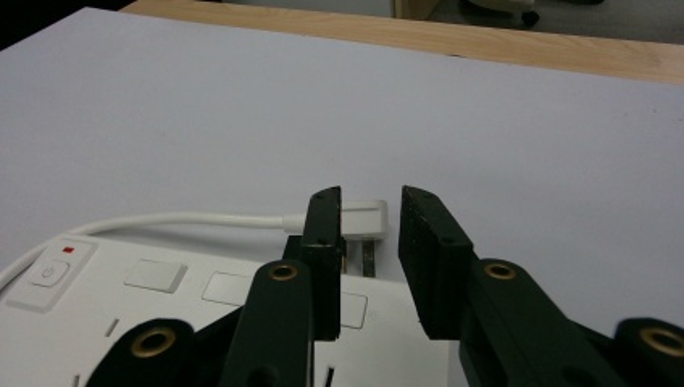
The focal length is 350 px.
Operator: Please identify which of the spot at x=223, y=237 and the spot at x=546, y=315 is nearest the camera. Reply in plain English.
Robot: That would be the spot at x=546, y=315.
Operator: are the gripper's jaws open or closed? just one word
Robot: open
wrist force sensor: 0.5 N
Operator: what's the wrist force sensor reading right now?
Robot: the wrist force sensor reads 0.5 N.
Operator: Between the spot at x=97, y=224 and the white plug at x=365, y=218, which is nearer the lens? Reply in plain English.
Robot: The white plug at x=365, y=218, it seems.
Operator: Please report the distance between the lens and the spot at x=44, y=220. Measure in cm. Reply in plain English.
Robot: About 24.1 centimeters.
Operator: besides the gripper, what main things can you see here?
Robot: there's a white power strip with switches, a white plug on a cable, and a pale surface with a wooden edge behind it.
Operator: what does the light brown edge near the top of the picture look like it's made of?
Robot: it looks like it's made of wood.
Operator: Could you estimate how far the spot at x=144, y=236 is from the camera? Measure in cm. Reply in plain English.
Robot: 21.5 centimeters, roughly.
